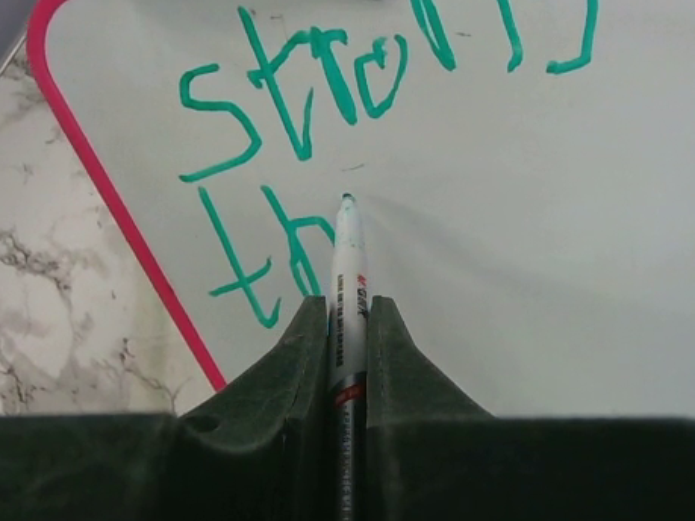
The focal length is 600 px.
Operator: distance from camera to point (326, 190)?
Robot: Approximately 20.2 cm.
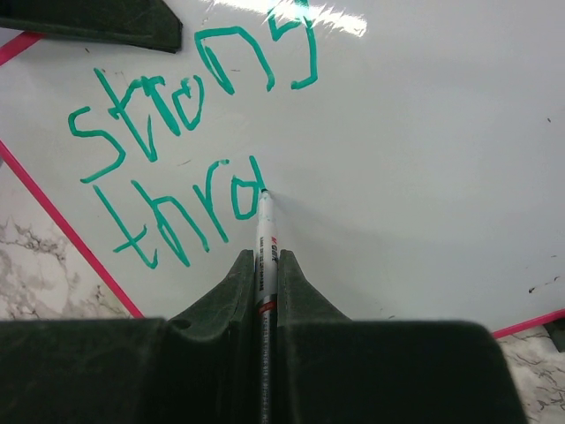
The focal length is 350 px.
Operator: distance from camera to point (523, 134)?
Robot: Approximately 17.6 cm.
